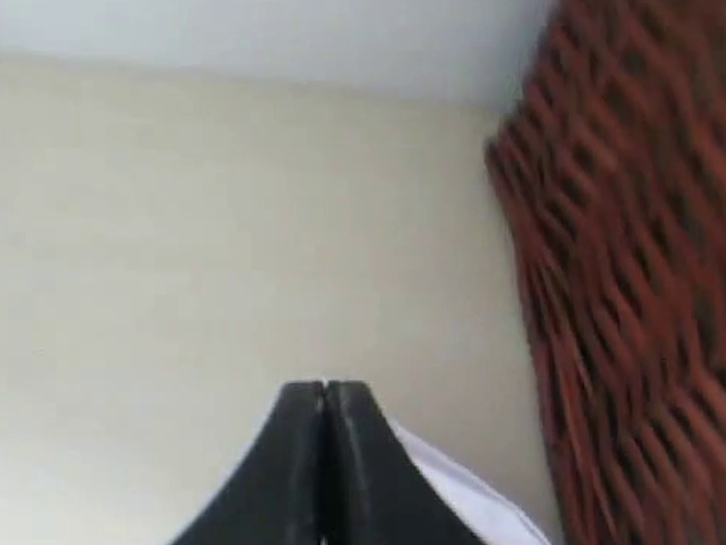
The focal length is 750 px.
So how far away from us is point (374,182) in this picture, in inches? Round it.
14
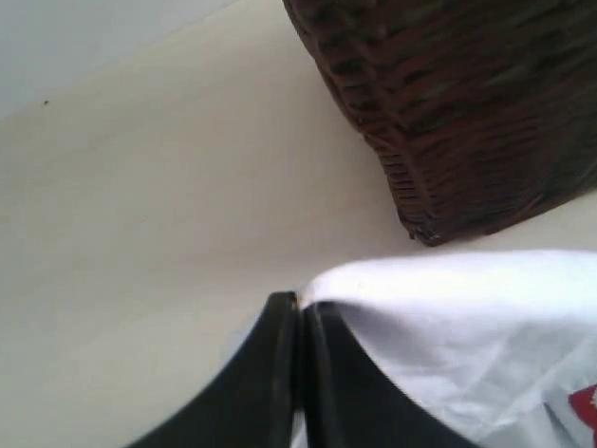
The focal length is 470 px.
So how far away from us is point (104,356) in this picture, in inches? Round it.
17
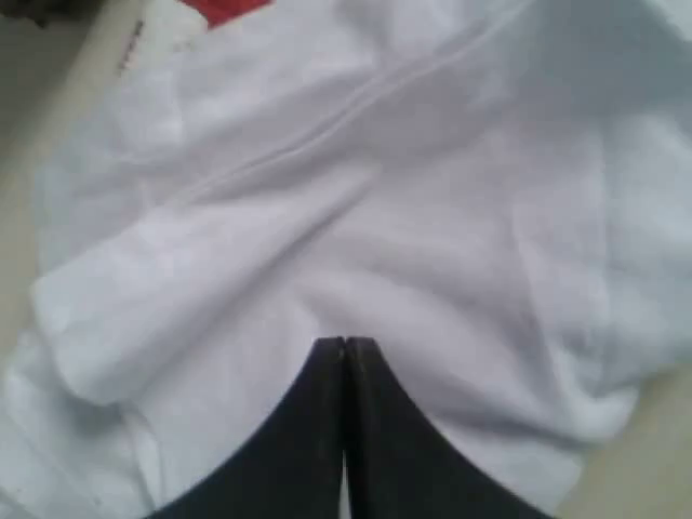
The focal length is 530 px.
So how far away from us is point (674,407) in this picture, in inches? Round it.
5
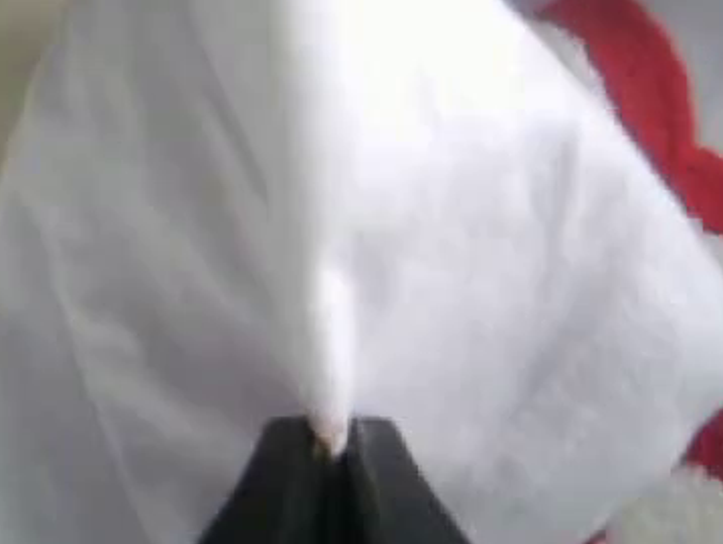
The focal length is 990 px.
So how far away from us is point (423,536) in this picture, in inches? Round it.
4
